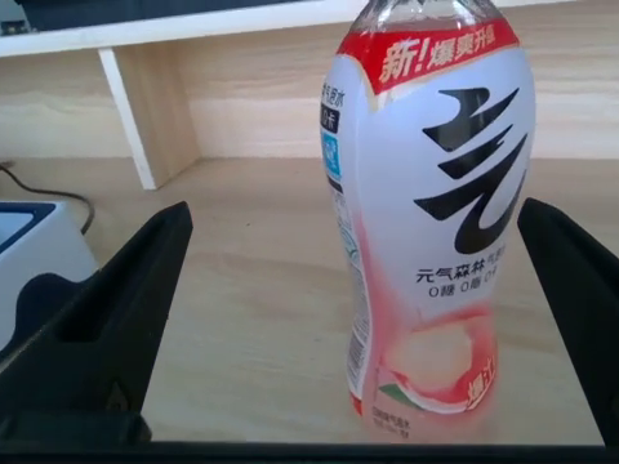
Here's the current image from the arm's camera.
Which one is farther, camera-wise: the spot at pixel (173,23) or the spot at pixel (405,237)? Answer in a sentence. Ranking the spot at pixel (173,23) and the spot at pixel (405,237) by depth, the farther comes out as the spot at pixel (173,23).
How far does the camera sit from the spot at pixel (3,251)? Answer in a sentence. In this image, the depth of the spot at pixel (3,251) is roughly 26.1 centimeters.
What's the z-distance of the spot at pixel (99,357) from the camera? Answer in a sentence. The z-distance from the camera to the spot at pixel (99,357) is 7.3 centimeters.
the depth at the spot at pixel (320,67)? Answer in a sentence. The spot at pixel (320,67) has a depth from the camera of 44.1 centimeters.
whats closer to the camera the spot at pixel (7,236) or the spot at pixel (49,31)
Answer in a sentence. For the spot at pixel (7,236) versus the spot at pixel (49,31), closer to the camera is the spot at pixel (7,236).
